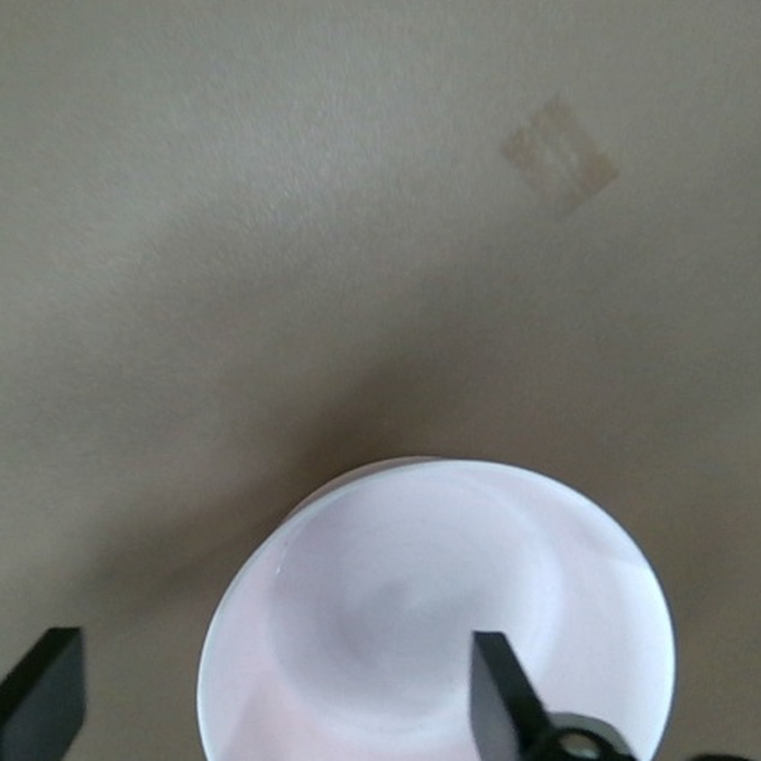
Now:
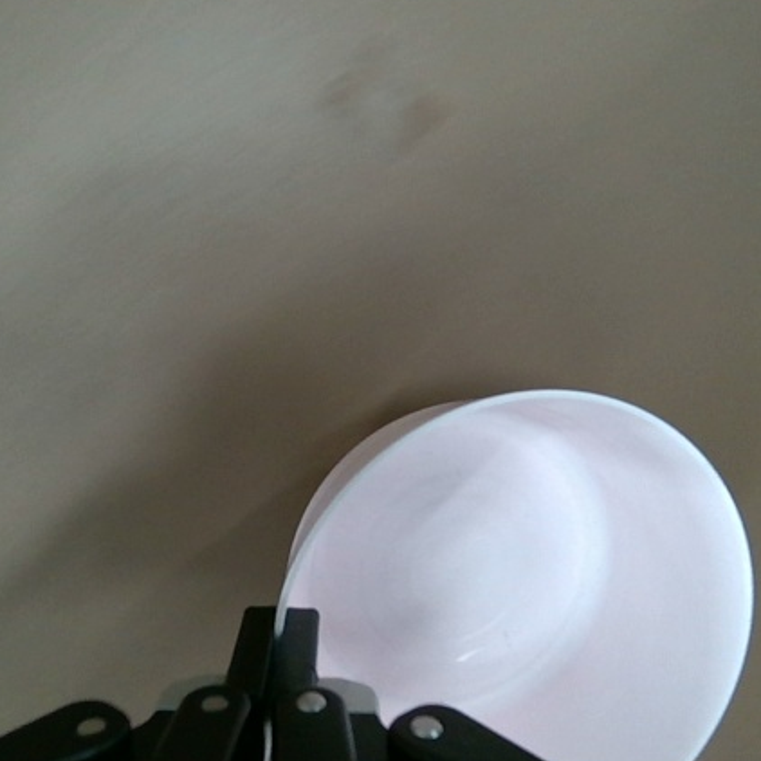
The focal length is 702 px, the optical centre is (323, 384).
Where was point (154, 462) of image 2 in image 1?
[293, 476]
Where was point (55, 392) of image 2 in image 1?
[213, 397]
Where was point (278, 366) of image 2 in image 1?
[424, 399]
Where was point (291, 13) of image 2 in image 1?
[483, 67]
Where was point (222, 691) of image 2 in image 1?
on the gripper
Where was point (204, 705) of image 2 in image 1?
on the gripper
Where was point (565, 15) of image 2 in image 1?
[748, 90]
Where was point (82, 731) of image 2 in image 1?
on the gripper
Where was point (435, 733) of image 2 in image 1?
on the gripper
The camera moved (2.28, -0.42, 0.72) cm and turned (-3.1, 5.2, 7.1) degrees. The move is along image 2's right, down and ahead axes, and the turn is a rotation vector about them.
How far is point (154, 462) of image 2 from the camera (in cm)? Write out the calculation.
In image 1: (293, 476)
Lens distortion: small
Corrected for the turn = (293, 476) rotated by (3.1, -5.2, -7.1) degrees = (239, 445)
Disparity in x = 239 - 154 = 85 px
Pixels from centre = 239 - 323 = -84 px
Depth = (focal length * move right - pixels from centre * move ahead) / disparity = (702 * 2.28 - (-84) * 0.72) / 85 = (1600.56 - (-60.48)) / 85 = 1661.04 / 85 = 19.5 cm
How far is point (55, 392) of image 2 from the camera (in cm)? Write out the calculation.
In image 1: (213, 397)
Lens distortion: small
Corrected for the turn = (213, 397) rotated by (3.1, -5.2, -7.1) degrees = (147, 377)
Disparity in x = 147 - 55 = 92 px
Pixels from centre = 147 - 323 = -176 px
Depth = (focal length * move right - pixels from centre * move ahead) / disparity = (702 * 2.28 - (-176) * 0.72) / 92 = (1600.56 - (-126.72)) / 92 = 1727.28 / 92 = 18.8 cm
